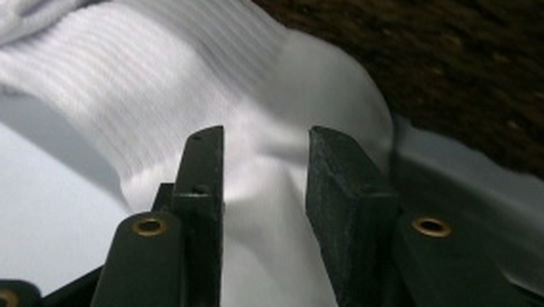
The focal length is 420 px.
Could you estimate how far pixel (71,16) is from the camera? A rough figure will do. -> About 0.15 m.
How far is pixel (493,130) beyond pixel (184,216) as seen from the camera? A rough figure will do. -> About 0.05 m.
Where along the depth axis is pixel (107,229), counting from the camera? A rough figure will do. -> About 0.13 m.
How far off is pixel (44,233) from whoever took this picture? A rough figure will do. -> About 0.13 m.
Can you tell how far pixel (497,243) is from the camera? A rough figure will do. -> About 0.13 m.
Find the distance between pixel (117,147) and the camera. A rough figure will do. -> About 0.12 m.
